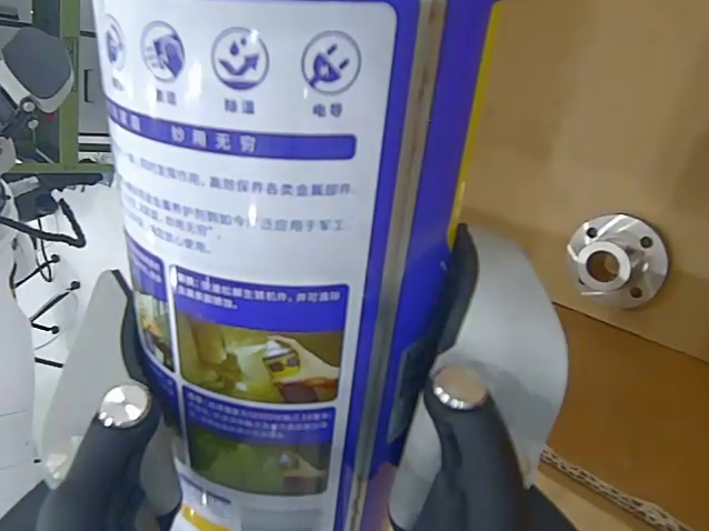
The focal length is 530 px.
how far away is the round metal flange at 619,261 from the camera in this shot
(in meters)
0.310m
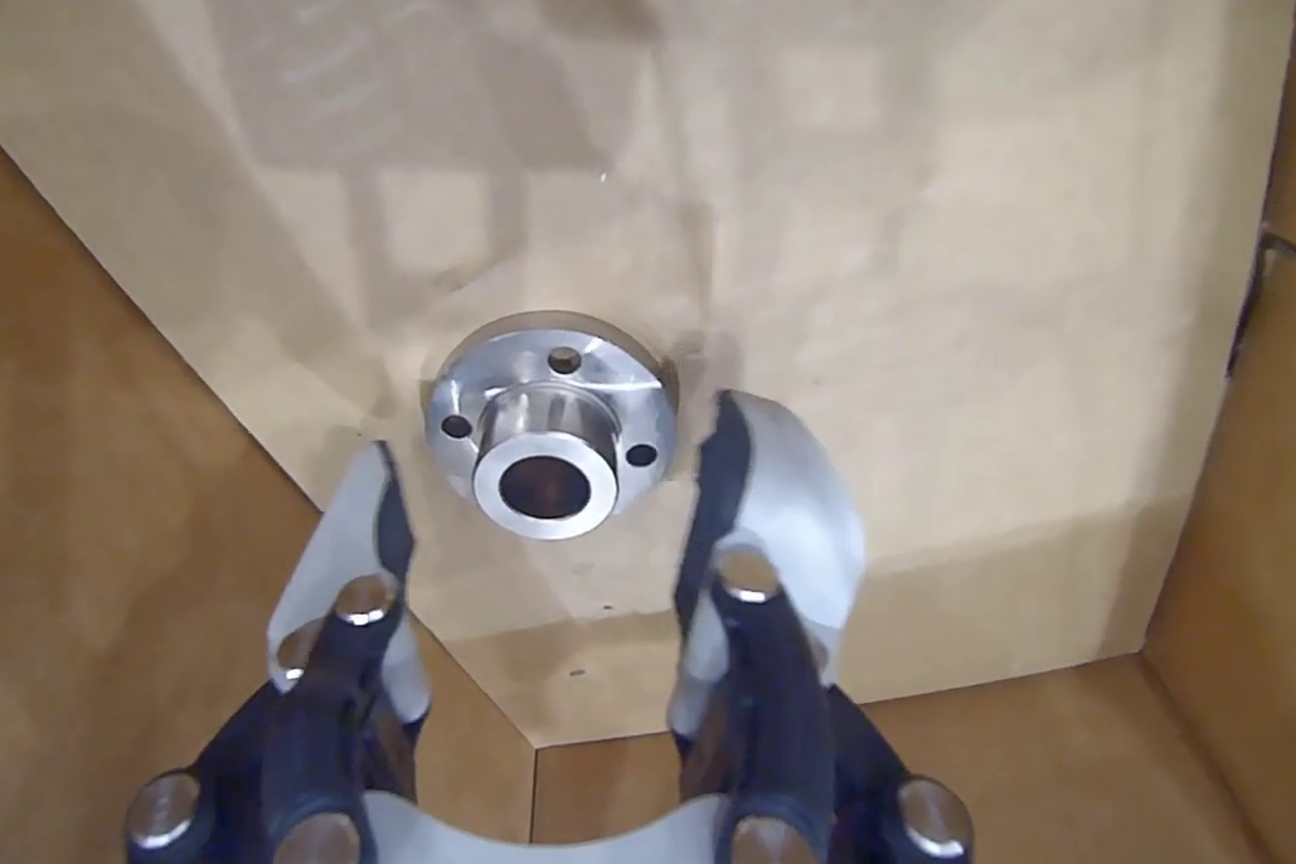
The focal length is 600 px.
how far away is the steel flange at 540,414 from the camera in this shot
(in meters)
0.120m
